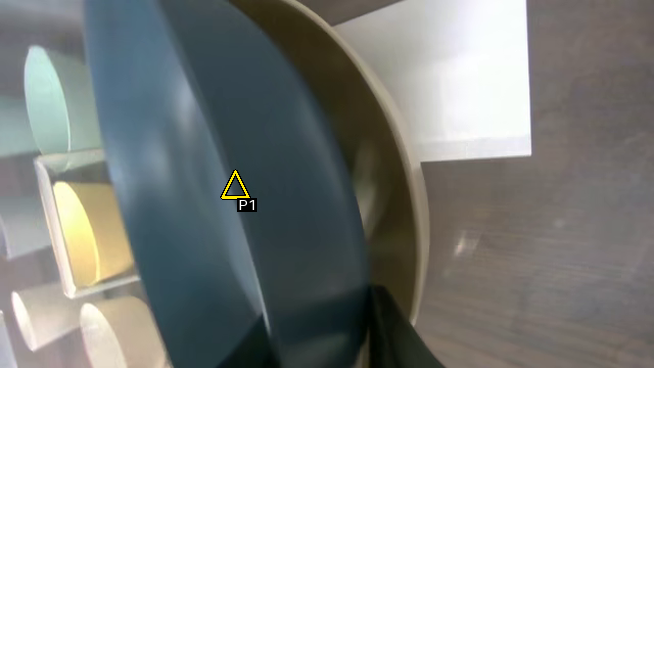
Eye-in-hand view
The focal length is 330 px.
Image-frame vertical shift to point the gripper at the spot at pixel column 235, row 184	Up.
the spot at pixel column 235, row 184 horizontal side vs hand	Left.
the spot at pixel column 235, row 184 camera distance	2.6 in.
